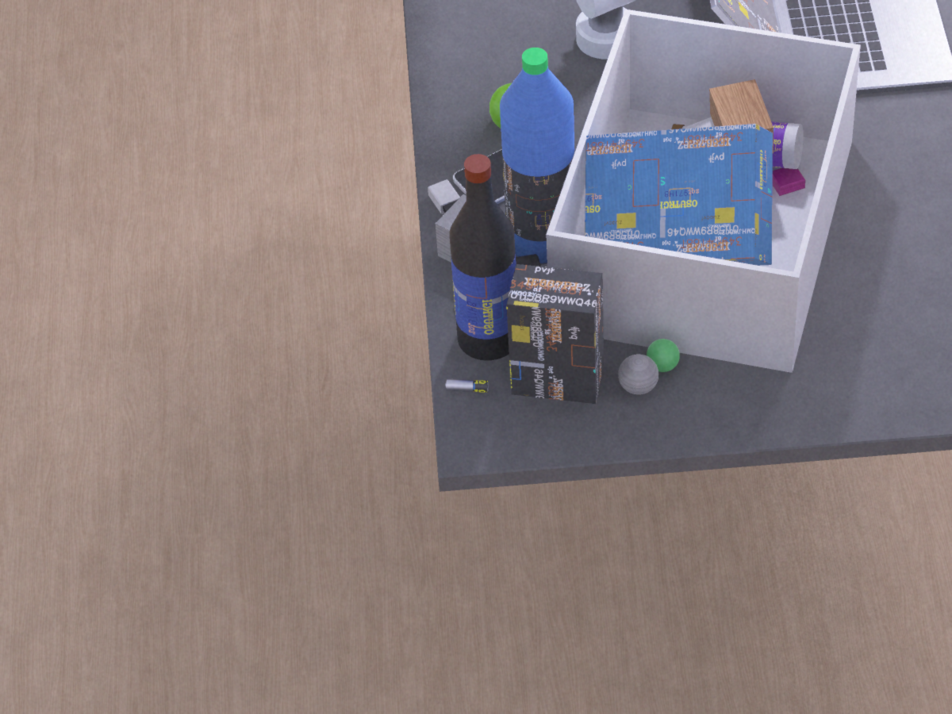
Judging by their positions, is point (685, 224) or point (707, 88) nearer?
point (685, 224)

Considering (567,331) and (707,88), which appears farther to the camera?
(707,88)

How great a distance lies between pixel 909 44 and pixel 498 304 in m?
0.757

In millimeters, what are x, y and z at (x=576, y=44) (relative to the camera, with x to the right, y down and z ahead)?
(135, -421, 3549)

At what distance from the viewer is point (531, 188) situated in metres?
3.193

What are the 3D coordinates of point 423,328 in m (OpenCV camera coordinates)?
(-0.086, -0.046, 4.310)

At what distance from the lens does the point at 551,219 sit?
3108mm

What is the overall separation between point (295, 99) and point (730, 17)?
57.93 inches

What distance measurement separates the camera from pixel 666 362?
3143 millimetres

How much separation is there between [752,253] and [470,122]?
534mm

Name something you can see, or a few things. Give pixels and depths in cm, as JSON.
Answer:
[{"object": "ball", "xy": [664, 354], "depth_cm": 314.0}]

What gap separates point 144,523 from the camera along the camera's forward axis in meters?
4.078

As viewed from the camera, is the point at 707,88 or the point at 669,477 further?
the point at 669,477

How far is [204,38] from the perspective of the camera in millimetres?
4788

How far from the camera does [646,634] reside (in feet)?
12.799

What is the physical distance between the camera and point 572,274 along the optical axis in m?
3.058

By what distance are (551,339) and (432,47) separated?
649mm

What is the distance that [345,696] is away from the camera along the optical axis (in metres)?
3.855
